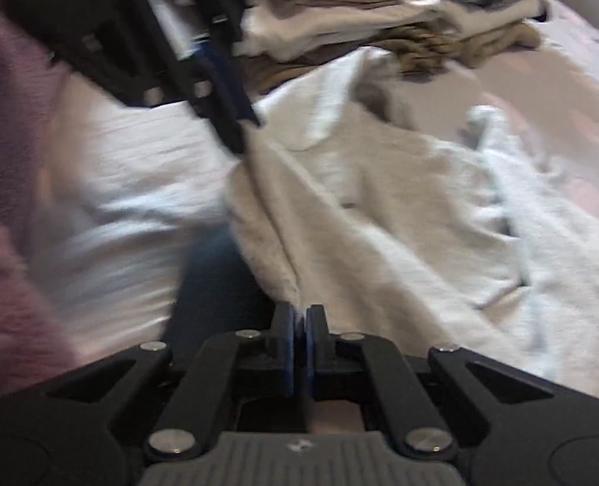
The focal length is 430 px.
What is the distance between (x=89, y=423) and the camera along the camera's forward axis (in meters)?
0.06

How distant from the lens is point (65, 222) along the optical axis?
0.26 m

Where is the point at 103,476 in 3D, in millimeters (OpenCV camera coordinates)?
(-26, 32, 48)

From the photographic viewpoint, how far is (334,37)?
0.38 m

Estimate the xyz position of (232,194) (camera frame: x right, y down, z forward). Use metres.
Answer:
(-0.031, -0.022, 0.199)

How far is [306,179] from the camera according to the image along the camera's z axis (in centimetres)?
20.9

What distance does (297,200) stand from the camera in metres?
0.20

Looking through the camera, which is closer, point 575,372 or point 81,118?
point 575,372

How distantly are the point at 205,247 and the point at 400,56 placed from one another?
303 mm

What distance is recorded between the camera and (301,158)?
282 millimetres

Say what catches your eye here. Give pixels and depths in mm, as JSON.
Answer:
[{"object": "sweatshirt", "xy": [397, 214], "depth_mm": 303}]

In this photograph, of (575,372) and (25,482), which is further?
(575,372)

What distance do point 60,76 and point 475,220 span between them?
371mm

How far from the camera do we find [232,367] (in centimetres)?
8.5

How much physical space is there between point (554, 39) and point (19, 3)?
0.93 m

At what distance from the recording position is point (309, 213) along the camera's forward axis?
20.3cm

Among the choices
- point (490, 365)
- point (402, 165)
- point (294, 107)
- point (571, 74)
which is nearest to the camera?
point (490, 365)

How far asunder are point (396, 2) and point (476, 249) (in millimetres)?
293
